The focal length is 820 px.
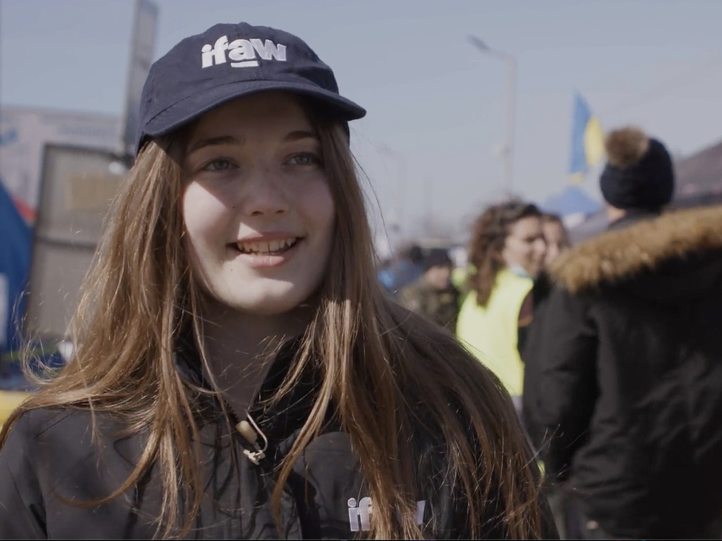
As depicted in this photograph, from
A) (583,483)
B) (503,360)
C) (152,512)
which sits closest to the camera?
(152,512)

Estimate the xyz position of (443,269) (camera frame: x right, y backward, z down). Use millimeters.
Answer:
(844, -8270, -15)

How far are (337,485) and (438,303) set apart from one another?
19.9ft

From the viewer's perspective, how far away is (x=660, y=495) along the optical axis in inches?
113

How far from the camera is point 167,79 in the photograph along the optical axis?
1.47m

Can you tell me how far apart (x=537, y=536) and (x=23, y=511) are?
899mm

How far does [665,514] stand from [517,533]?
5.36 ft

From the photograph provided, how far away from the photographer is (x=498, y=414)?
62.4 inches

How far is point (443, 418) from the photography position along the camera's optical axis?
151 cm

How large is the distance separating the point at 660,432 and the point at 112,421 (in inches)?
81.9

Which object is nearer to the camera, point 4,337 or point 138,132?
point 138,132

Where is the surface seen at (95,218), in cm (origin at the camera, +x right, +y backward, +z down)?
(-155, -487, -30)

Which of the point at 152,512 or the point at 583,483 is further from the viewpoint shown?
the point at 583,483

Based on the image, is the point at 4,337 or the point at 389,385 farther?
the point at 4,337

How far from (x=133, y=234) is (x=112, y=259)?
88 millimetres

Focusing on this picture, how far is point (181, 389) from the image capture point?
57.4 inches

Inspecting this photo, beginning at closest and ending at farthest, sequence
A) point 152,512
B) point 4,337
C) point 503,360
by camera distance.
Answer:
1. point 152,512
2. point 503,360
3. point 4,337

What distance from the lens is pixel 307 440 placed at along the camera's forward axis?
56.3 inches

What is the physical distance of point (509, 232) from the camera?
472 cm

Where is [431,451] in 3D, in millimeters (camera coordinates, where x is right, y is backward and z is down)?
(129, -1490, 331)

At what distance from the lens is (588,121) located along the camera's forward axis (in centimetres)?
1300

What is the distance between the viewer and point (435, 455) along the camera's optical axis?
1.49 metres

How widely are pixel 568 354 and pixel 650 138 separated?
929 mm
